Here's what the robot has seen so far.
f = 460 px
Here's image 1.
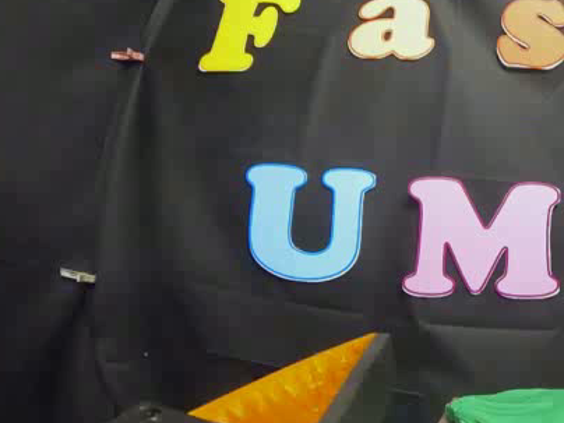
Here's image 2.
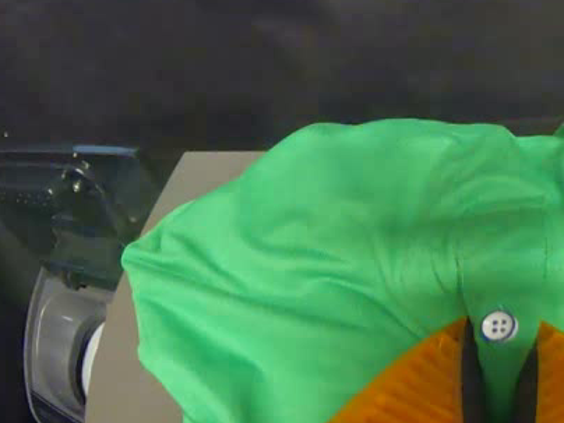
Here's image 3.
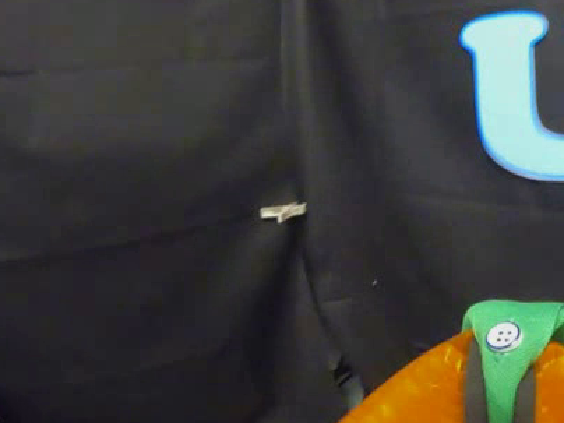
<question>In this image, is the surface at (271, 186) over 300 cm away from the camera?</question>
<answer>No</answer>
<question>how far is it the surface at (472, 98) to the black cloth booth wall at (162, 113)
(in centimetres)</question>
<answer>68.3 cm</answer>
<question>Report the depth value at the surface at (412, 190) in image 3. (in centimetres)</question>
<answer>89.6 cm</answer>
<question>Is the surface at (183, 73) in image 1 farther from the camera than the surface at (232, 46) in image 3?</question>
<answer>Yes</answer>
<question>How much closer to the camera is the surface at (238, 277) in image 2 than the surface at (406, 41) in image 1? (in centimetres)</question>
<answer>95.1 cm</answer>
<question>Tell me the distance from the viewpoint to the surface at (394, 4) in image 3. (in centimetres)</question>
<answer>82.7 cm</answer>
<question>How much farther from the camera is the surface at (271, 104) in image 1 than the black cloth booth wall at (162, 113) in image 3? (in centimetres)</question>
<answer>22.1 cm</answer>
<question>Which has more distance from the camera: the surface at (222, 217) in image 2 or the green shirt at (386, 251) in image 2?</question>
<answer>The surface at (222, 217) in image 2</answer>
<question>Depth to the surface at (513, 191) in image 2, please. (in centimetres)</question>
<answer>15.5 cm</answer>
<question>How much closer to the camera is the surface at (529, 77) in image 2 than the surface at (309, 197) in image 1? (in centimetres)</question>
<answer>53.3 cm</answer>
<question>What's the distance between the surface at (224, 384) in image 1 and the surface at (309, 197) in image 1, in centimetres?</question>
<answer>60.7 cm</answer>
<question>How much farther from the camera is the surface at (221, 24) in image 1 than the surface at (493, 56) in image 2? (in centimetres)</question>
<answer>80.3 cm</answer>
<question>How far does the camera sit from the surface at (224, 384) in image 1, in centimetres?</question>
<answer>112.8 cm</answer>
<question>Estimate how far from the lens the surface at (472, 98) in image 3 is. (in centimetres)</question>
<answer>72.8 cm</answer>
